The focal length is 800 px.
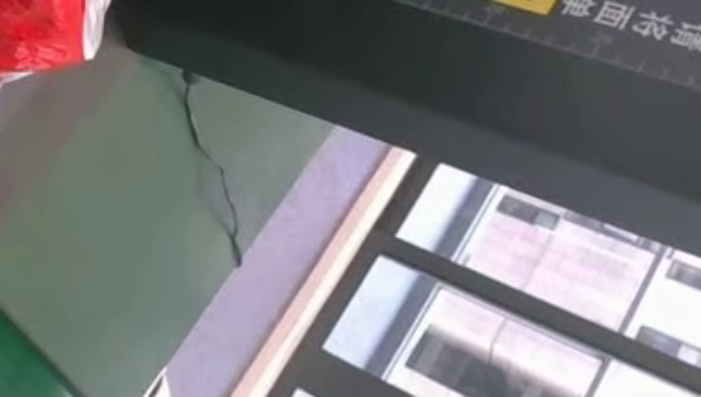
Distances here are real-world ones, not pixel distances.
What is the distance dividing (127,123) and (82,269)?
0.367 feet

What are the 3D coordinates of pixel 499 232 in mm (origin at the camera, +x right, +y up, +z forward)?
(565, -144, 3302)

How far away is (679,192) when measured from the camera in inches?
13.63

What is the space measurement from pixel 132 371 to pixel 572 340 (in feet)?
8.438

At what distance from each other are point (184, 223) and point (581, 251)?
9.144 ft

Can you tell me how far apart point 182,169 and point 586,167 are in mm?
343

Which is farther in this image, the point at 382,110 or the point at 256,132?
the point at 256,132

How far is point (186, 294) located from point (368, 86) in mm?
372

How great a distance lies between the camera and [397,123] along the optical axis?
39.4cm

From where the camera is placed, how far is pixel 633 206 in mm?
357

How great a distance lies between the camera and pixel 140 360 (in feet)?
2.200

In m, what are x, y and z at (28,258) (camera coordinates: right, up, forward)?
(-0.209, -0.038, 0.493)

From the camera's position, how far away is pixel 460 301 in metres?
3.151

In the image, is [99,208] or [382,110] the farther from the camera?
[99,208]

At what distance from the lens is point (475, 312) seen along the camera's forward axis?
10.244 feet

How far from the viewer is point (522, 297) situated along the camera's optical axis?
10.215ft

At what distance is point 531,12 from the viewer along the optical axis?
15.75 inches

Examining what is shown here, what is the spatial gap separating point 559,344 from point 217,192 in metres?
2.561

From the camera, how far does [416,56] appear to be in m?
0.395

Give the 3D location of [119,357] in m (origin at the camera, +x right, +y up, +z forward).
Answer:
(-0.193, -0.133, 0.641)

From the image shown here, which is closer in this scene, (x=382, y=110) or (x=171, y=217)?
(x=382, y=110)
